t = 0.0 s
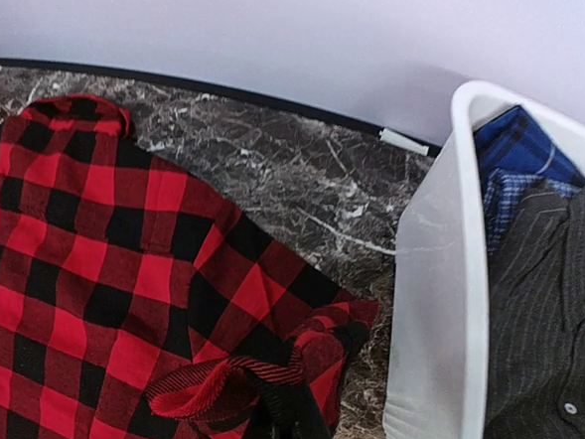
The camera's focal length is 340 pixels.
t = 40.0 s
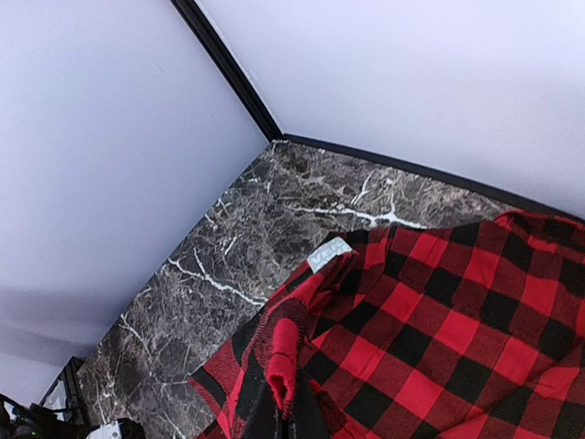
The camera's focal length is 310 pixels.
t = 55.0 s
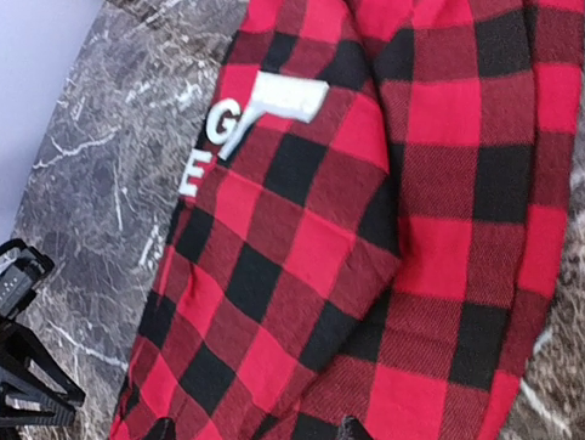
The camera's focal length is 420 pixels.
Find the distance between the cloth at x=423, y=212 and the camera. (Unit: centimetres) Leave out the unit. 20.0
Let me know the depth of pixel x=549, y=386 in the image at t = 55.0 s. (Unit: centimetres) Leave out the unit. 15.3
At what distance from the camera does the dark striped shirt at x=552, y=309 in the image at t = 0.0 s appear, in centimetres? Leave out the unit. 19.5
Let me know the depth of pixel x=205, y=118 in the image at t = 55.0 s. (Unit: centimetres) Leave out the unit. 31.9
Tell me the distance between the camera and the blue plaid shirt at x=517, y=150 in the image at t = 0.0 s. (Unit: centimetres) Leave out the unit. 18.9
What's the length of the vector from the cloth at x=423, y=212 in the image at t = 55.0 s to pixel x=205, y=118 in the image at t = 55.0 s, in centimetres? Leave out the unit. 19.4
